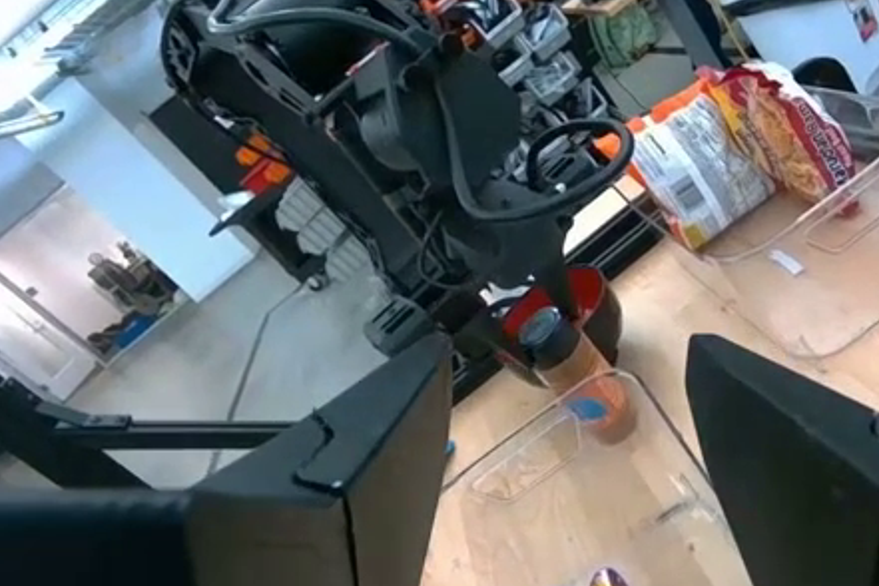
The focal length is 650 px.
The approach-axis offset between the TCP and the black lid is 11.7 inches.
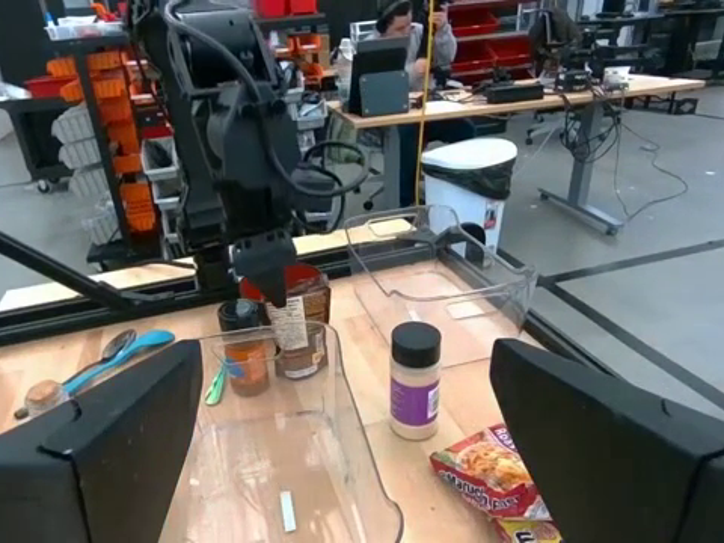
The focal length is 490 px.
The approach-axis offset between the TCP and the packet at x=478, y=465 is 8.6 inches.
